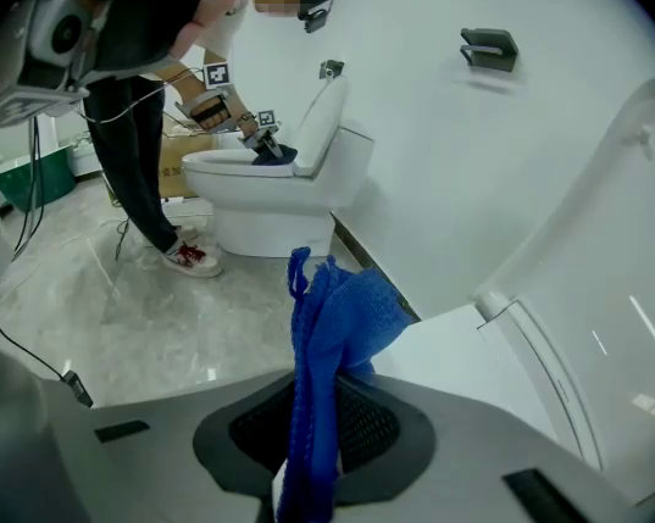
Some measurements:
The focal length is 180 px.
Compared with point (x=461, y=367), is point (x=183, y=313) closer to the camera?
nope
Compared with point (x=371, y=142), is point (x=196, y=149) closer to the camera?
nope
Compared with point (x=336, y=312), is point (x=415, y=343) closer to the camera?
nope
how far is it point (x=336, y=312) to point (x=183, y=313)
~71.0 centimetres
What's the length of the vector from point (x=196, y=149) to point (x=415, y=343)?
Best guess: 168.1 centimetres.
